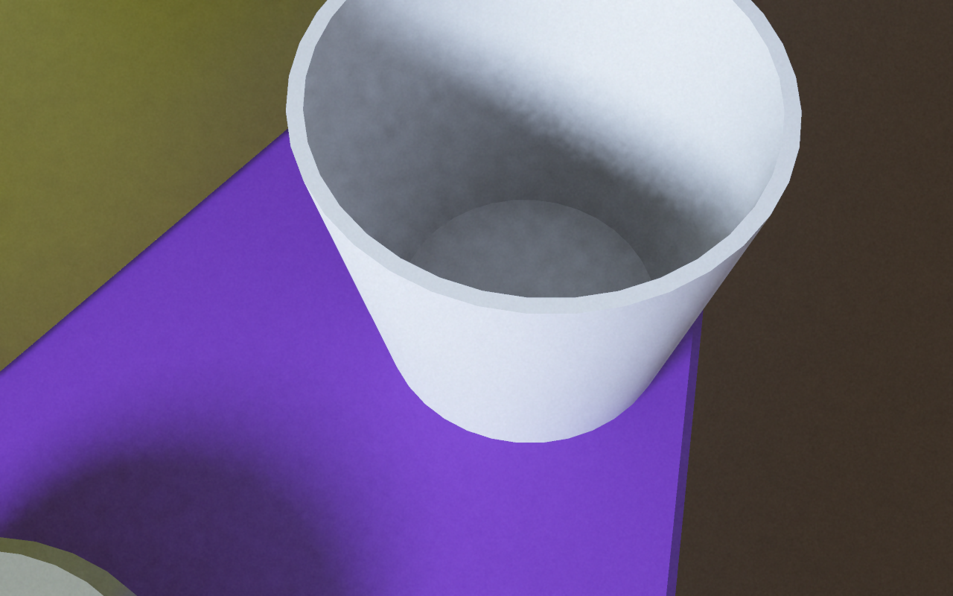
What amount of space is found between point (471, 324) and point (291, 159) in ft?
0.383

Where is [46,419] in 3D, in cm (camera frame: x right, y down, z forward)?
(-9.2, 2.6, 29.1)

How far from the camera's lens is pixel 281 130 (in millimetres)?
328

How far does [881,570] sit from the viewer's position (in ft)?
4.058

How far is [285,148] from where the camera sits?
32.9 cm

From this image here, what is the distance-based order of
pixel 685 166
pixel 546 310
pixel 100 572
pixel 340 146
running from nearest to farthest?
pixel 546 310 → pixel 100 572 → pixel 340 146 → pixel 685 166

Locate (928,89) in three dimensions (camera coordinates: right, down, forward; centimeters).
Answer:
(51.1, -23.5, 153.4)

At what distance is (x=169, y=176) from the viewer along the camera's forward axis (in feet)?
0.992

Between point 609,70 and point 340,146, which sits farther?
point 609,70

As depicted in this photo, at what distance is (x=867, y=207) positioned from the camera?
4.751 feet

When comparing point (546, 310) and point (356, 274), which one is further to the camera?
point (356, 274)

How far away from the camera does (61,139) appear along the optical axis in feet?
0.873

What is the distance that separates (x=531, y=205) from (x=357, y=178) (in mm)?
58

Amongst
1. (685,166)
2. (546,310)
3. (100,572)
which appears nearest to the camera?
(546,310)

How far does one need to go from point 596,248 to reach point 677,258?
2.5 centimetres

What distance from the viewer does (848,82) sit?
1.539 metres

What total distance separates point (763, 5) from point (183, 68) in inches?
55.38

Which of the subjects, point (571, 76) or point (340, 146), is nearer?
point (340, 146)

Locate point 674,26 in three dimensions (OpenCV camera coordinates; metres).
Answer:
(0.039, -0.054, 0.267)

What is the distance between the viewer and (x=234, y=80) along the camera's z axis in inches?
11.84

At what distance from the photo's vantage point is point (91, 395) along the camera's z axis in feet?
0.965

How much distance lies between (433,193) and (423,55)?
38 mm

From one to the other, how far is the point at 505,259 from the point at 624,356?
69 mm
